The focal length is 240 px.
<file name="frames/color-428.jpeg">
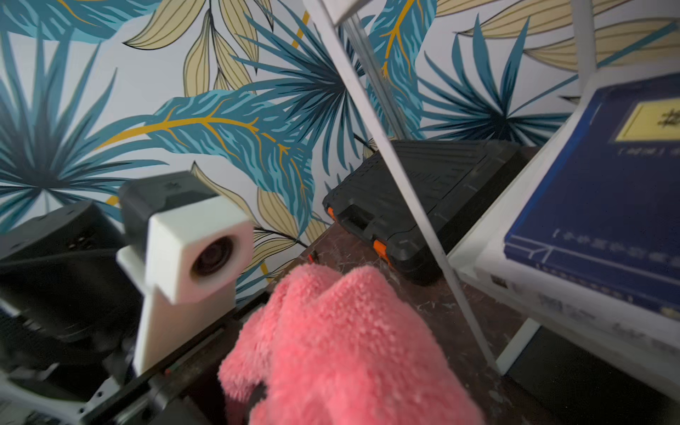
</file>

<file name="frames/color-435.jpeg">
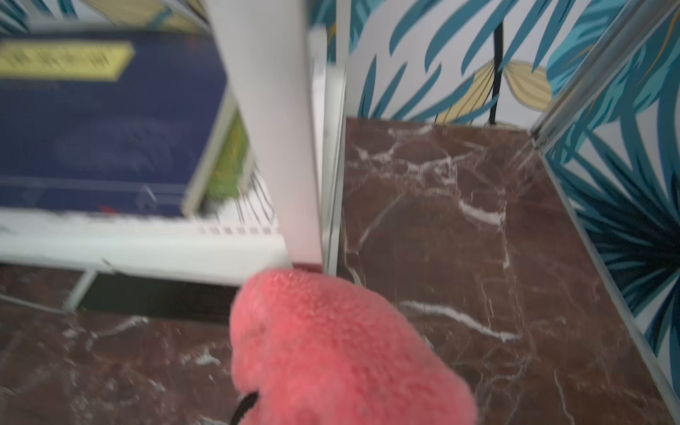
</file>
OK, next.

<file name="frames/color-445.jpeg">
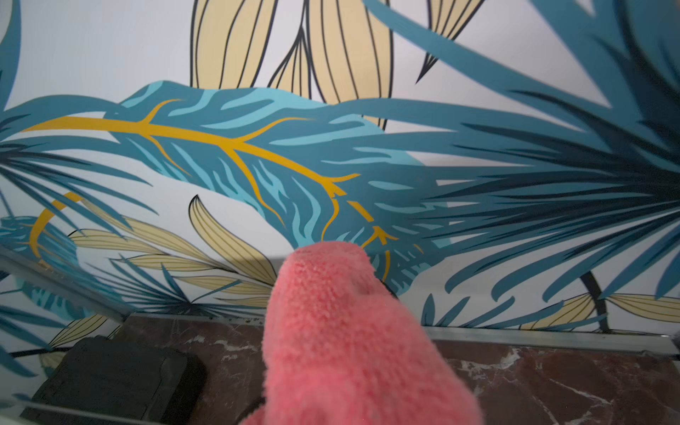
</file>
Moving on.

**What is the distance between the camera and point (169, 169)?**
286 millimetres

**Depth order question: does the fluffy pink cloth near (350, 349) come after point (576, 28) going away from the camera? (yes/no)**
no

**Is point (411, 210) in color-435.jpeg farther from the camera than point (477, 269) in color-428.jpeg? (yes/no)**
yes

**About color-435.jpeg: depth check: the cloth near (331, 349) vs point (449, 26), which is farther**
point (449, 26)

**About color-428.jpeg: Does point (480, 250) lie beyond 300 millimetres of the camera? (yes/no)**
no

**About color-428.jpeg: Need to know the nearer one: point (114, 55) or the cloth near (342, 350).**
the cloth near (342, 350)

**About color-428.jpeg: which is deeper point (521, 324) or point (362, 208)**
point (362, 208)

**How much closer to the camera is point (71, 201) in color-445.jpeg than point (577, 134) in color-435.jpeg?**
59 millimetres

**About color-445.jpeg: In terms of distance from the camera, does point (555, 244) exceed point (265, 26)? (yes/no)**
yes

